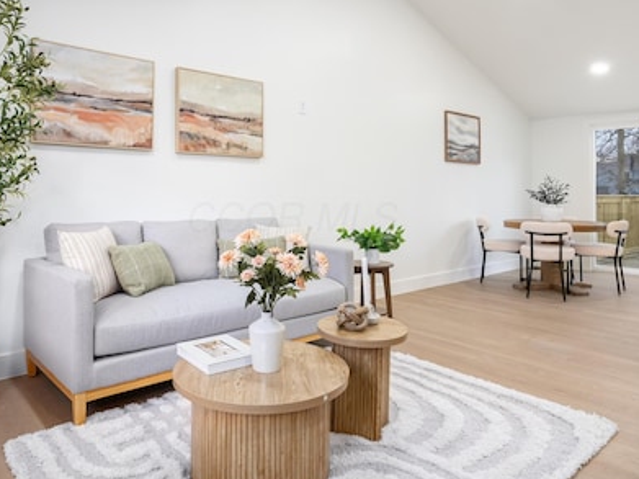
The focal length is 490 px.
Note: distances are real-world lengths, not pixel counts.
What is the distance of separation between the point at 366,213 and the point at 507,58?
2.70 m

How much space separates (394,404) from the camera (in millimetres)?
2490

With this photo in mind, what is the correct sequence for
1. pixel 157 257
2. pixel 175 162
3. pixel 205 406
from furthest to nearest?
pixel 175 162, pixel 157 257, pixel 205 406

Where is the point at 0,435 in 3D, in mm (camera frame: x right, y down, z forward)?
(-1414, 866, 2135)

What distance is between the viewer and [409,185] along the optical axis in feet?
17.3

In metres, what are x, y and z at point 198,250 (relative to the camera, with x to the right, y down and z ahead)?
(-0.82, 0.07, 3.26)

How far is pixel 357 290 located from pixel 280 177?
3.90 feet

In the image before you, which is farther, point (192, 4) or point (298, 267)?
point (192, 4)

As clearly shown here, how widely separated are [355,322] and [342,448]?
517 millimetres

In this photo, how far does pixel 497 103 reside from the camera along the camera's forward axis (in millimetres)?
6483

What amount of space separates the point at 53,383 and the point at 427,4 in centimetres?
491

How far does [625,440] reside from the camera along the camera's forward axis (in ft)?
7.30

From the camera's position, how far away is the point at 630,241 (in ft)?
21.6

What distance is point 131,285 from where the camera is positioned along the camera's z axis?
2.69 m

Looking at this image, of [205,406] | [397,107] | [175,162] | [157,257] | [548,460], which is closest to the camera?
[205,406]

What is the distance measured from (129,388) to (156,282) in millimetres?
663

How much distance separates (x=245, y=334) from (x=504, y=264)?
4.87 metres

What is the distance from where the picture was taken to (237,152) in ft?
12.5

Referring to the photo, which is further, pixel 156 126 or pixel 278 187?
pixel 278 187

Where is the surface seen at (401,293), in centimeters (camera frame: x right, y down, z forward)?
(84, 55, 519)

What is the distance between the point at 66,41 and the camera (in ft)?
9.49

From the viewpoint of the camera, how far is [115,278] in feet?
9.03

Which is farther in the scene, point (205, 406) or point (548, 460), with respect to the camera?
point (548, 460)
